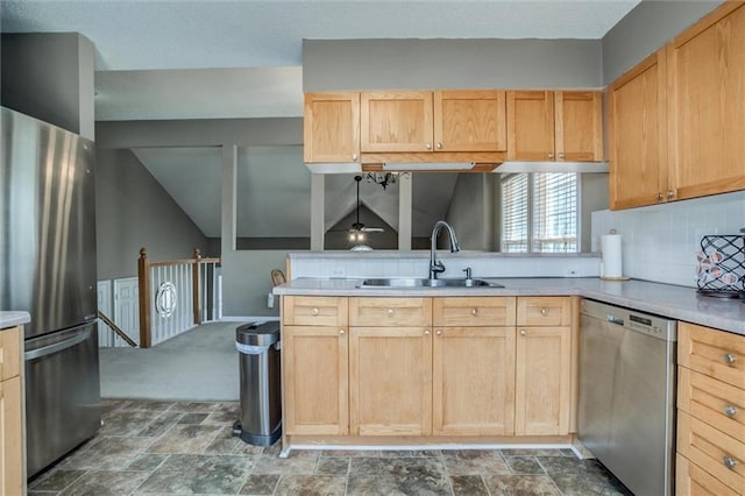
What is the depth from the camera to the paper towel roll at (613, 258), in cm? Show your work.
Opposite edges: (611, 232), (612, 279)
Real size parallel to the image plane ≈ 30.0 cm
Size in the image = √((612 - 611)² + (279 - 232)²) = 47 px
Focal length ≈ 370 px
Depth = focal length · real size / size in the image = 370 · 30.0 / 47 = 236.2 cm
